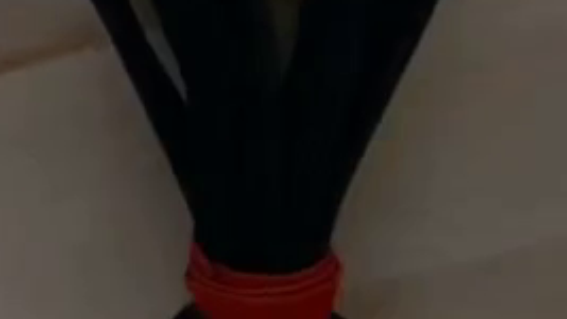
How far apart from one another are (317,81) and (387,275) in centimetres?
3.0

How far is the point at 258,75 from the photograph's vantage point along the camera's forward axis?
78 mm

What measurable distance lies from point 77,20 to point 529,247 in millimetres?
62

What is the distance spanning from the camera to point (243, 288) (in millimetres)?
79

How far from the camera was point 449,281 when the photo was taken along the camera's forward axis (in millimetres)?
93

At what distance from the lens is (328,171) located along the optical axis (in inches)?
3.20

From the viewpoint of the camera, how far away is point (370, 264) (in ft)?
0.304

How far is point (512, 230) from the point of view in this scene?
0.294 ft

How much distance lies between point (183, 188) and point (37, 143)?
0.79 inches

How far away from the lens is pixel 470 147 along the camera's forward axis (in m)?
0.086

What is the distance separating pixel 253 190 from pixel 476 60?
2.9 centimetres

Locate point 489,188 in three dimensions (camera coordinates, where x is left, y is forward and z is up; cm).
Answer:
(-2.5, 8.8, -0.4)

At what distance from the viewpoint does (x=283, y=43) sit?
82 mm

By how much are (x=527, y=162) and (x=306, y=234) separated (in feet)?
0.091

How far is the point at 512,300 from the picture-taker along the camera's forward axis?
94 millimetres

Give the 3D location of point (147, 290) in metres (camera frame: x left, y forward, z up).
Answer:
(0.019, 0.094, -0.018)

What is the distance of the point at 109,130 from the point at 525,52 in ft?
0.161

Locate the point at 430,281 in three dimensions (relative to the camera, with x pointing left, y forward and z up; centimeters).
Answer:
(-1.9, 9.3, -1.6)
